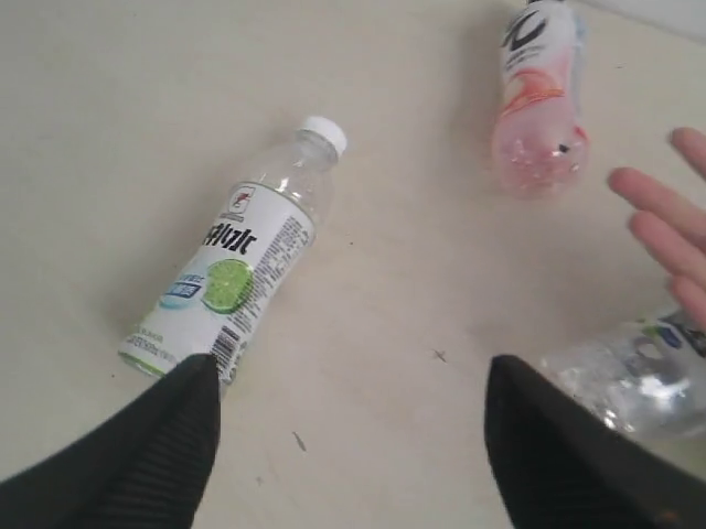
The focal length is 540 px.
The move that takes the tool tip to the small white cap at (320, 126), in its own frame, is 2 cm to the left, 1 cm up and 31 cm forward.
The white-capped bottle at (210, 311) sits 22 cm from the gripper's fingertips.
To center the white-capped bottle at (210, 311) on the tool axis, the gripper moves 8 cm to the left and 8 cm down.
